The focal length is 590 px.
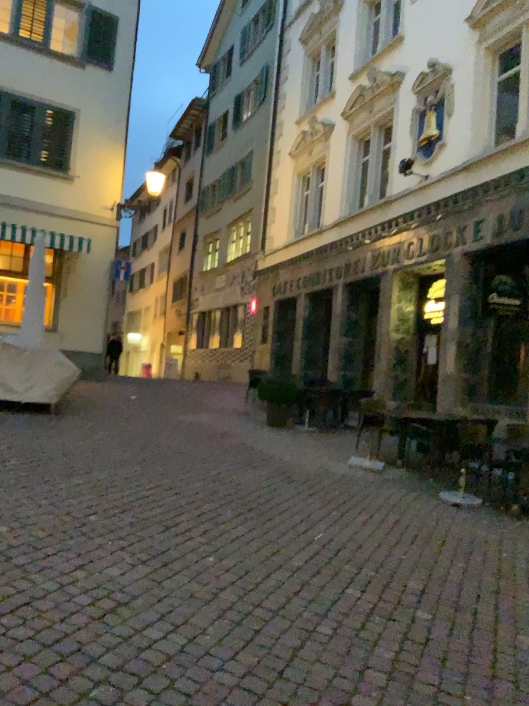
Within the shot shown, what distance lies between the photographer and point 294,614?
307 cm

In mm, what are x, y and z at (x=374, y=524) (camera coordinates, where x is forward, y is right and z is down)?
(4773, 906, 1454)

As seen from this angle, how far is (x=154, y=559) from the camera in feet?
11.5

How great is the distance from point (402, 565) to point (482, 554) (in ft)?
2.76

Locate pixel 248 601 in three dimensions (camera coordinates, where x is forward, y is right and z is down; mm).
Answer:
(3154, -83, 1376)

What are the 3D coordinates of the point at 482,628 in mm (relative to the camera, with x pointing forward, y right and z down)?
(3266, 1219, 1578)

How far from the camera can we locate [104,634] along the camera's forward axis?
259 cm

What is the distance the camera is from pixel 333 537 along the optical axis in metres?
4.36

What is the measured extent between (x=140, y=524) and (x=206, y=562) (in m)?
0.71

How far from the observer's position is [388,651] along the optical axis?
2.83 meters

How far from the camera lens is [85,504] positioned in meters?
4.28

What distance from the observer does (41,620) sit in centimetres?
261

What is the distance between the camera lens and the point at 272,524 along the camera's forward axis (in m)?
4.54

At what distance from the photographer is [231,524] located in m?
4.41
